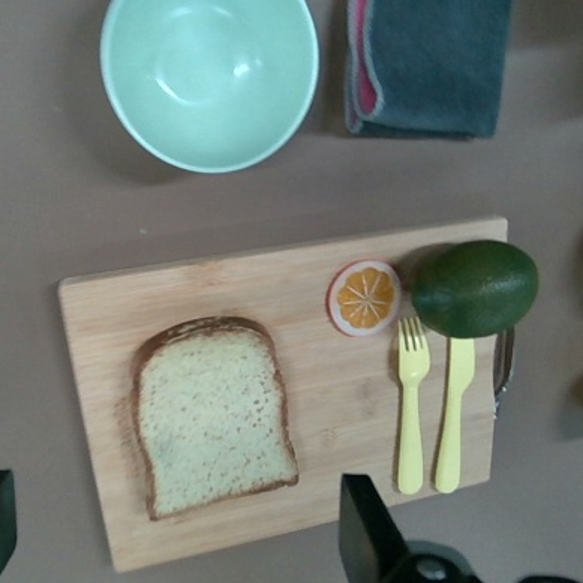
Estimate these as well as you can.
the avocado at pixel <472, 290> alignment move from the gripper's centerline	17.7 cm right, 2.8 cm up.
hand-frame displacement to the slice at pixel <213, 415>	0.8 cm right, 6.6 cm down, 24.3 cm forward.
